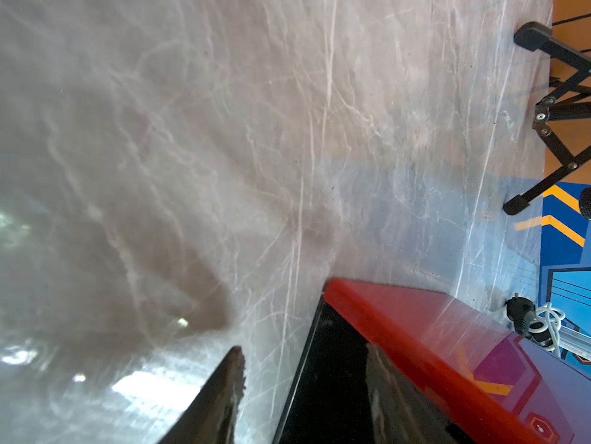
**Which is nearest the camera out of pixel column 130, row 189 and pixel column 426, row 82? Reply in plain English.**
Of pixel column 130, row 189 and pixel column 426, row 82, the lower depth value goes to pixel column 130, row 189.

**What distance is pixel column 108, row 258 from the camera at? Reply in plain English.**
Along the camera's viewing axis, pixel column 108, row 258 is 78 mm out.

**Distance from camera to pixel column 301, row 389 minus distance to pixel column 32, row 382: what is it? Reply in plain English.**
Subtracting the depth of pixel column 32, row 382 from that of pixel column 301, row 389 gives 63 mm.

